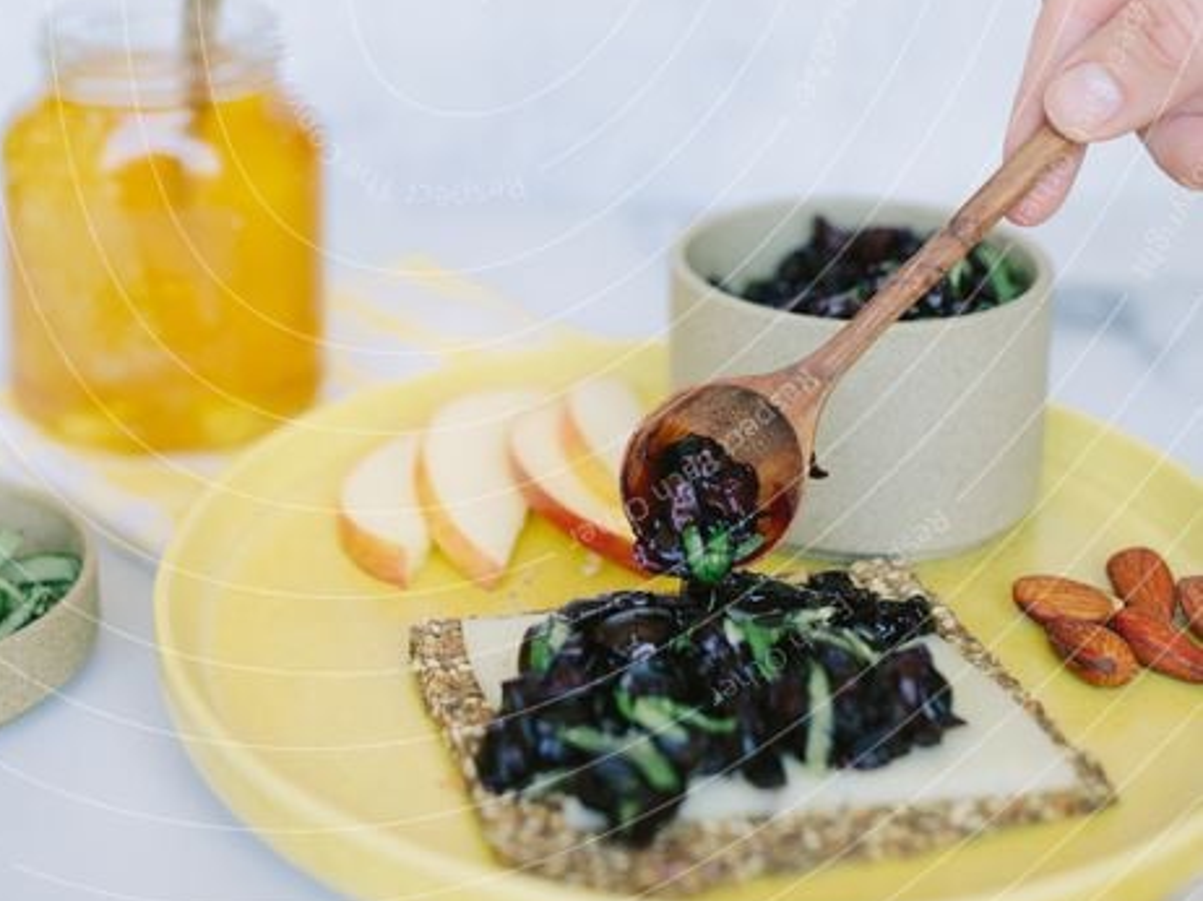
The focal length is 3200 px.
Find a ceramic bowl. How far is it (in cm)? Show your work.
Position in the image: (897, 402)
Edge pixels: (686, 233), (1032, 503)
Span in the image = sqrt((1032 - 686)^2 + (503 - 233)^2) = 439 px
True span ≈ 8.9 cm
Distance = focal length * true span / span in the image = 3200 * 8.9 / 439 = 64.9 cm
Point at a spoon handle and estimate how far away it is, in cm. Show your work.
Position in the image: (941, 253)
Edge pixels: (816, 376), (1063, 136)
Span in the image = sqrt((1063 - 816)^2 + (376 - 136)^2) = 344 px
True span ≈ 6.8 cm
Distance = focal length * true span / span in the image = 3200 * 6.8 / 344 = 63.3 cm
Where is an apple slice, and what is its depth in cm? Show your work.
Position in the image: (472, 483)
Edge pixels: (472, 391), (475, 582)
Span in the image = sqrt((475 - 472)^2 + (582 - 391)^2) = 191 px
True span ≈ 4.0 cm
Distance = focal length * true span / span in the image = 3200 * 4.0 / 191 = 67.0 cm
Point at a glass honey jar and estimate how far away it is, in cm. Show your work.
Position in the image: (160, 235)
Edge pixels: (154, 11), (165, 449)
Span in the image = sqrt((165 - 154)^2 + (449 - 11)^2) = 438 px
True span ≈ 10.0 cm
Distance = focal length * true span / span in the image = 3200 * 10.0 / 438 = 73.1 cm
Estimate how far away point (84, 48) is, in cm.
73.5
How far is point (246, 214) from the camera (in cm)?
73.0
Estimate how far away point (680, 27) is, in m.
0.98
